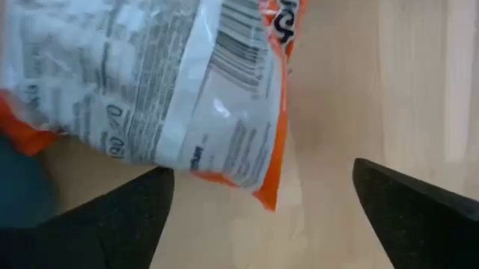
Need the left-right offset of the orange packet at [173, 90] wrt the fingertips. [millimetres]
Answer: 30 mm left
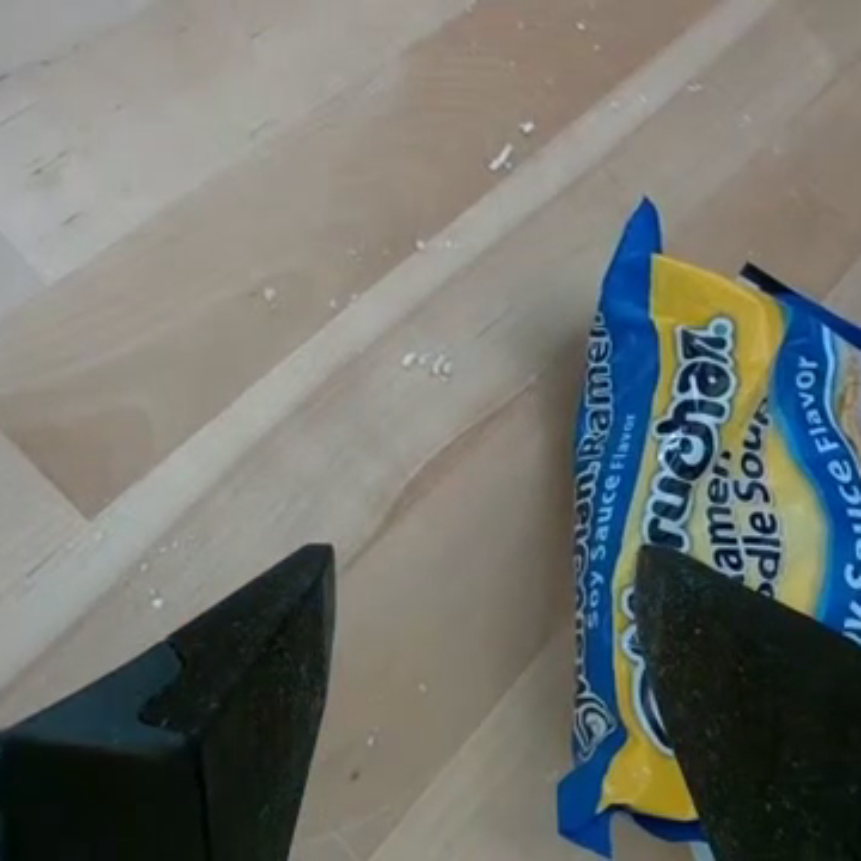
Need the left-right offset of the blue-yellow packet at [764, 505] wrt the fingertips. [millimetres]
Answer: 72 mm right
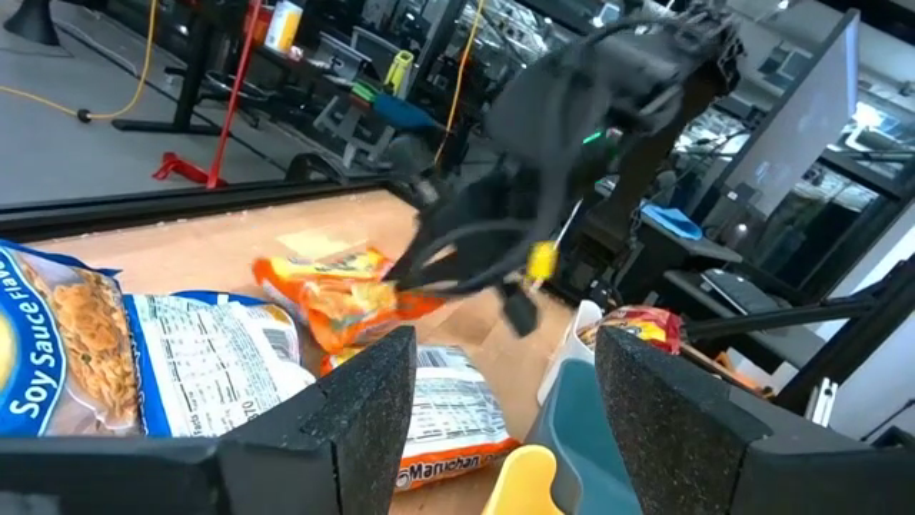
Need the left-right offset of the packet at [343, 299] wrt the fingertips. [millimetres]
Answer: 105 mm left
